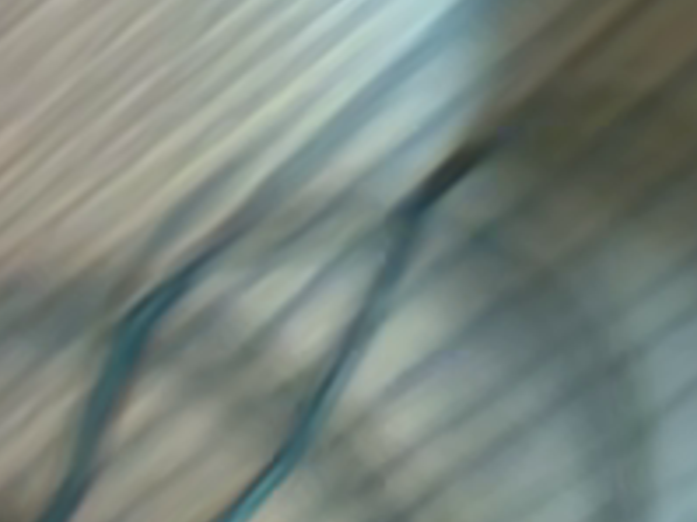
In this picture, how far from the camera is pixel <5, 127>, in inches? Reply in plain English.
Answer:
The distance from the camera to pixel <5, 127> is 7 inches.
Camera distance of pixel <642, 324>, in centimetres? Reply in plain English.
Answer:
Measured from the camera, pixel <642, 324> is 17 centimetres away.
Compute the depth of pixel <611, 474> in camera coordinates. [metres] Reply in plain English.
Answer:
From the lens, pixel <611, 474> is about 0.18 metres away.
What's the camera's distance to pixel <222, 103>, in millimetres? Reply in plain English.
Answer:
Pixel <222, 103> appears at a camera distance of 178 millimetres.
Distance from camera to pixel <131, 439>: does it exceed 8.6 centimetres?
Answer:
yep
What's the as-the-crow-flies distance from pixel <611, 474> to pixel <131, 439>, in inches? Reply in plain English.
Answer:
The real-world distance between pixel <611, 474> and pixel <131, 439> is approximately 3 inches.
